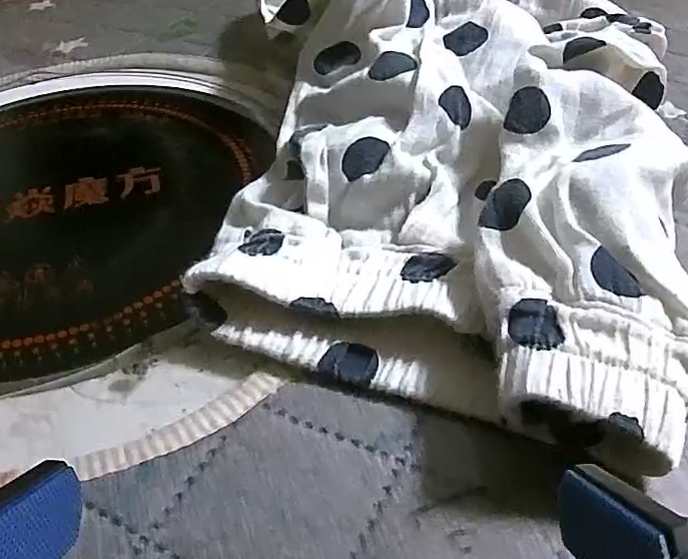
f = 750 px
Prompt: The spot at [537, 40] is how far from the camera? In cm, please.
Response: I'd say 32.9 centimeters.

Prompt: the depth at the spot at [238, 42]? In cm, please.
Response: The depth is 44.7 centimeters.

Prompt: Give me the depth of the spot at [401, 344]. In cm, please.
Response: I'd estimate 23.1 centimeters.

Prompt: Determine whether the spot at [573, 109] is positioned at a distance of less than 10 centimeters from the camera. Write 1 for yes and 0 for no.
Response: 0

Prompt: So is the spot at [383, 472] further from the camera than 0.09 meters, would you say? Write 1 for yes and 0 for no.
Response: 1

